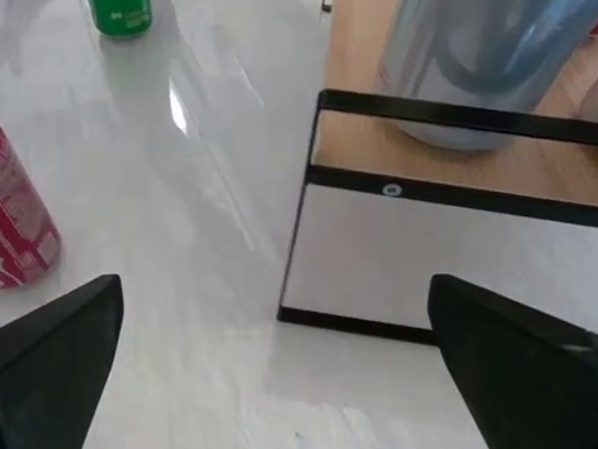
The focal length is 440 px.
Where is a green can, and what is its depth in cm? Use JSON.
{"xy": [120, 6], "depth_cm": 45.2}
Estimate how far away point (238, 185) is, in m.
0.365
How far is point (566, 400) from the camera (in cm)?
6.9
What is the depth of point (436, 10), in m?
0.144
